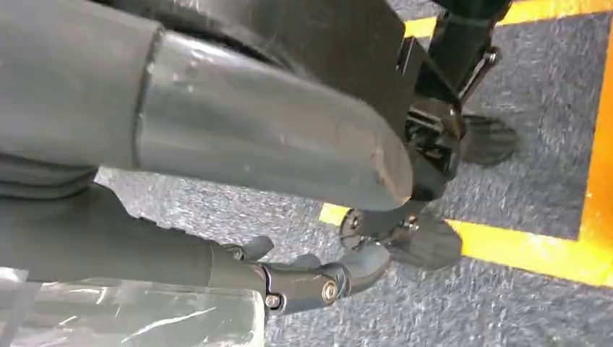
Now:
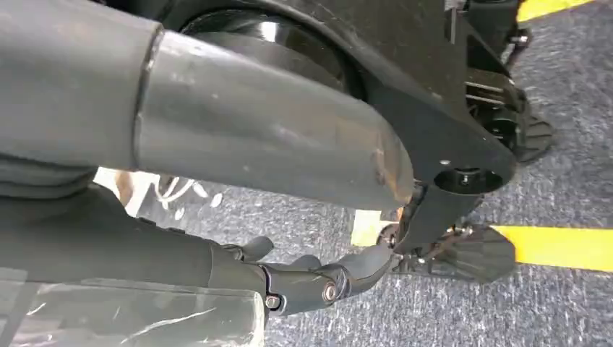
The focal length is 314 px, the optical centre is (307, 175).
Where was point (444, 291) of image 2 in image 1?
[394, 273]
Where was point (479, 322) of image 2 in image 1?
[420, 303]
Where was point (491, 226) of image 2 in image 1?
[446, 220]
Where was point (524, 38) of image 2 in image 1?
[493, 56]
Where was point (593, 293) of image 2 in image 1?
[518, 288]
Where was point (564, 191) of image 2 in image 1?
[514, 196]
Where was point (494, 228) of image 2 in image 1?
[448, 222]
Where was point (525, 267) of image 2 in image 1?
[467, 259]
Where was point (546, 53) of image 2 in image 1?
[528, 61]
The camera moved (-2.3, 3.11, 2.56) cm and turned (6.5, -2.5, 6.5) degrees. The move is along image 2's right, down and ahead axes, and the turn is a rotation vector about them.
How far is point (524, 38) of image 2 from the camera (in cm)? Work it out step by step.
Same point in image 1: (493, 56)
Lens distortion: small
Corrected for the turn = (493, 56) rotated by (-6.5, 2.5, -6.5) degrees = (491, 72)
Disparity in y = 72 - 38 = 34 px
Pixels from centre = 72 - 175 = -103 px
Depth = (focal length * move down - pixels from centre * move ahead) / disparity = (314 * 3.11 - (-103) * 2.56) / 34 = (976.54 - (-263.68)) / 34 = 1240.22 / 34 = 36.5 cm
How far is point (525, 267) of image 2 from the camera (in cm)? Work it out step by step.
Same point in image 1: (467, 259)
Lens distortion: small
Corrected for the turn = (467, 259) rotated by (-6.5, 2.5, -6.5) degrees = (502, 280)
Disparity in x = 502 - 525 = -23 px
Pixels from centre = 502 - 307 = 195 px
Depth = (focal length * move right - pixels from centre * move ahead) / disparity = (314 * (-2.3) - 195 * 2.56) / (-23) = (-722.2 - 499.2) / (-23) = -1221.4 / (-23) = 53.1 cm
